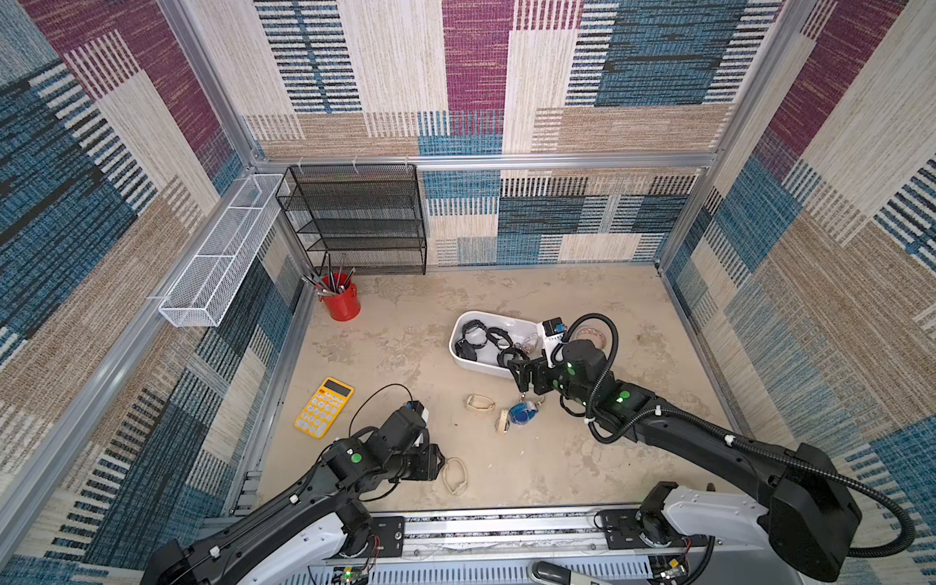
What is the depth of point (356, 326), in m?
1.104
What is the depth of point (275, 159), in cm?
95.0
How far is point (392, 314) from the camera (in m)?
1.124
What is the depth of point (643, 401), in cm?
58.5
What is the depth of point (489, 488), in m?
0.815
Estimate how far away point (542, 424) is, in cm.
89.8
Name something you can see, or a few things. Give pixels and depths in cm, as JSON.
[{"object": "black rugged watch thin strap", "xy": [475, 332], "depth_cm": 106.8}, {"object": "black chunky digital watch", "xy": [464, 350], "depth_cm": 96.2}, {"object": "pens in cup", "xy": [329, 285], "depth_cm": 106.7}, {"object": "blue transparent watch", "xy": [521, 413], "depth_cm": 85.4}, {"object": "white wire mesh basket", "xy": [257, 204], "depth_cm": 91.6}, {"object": "black wire mesh shelf", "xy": [361, 218], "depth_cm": 112.1}]
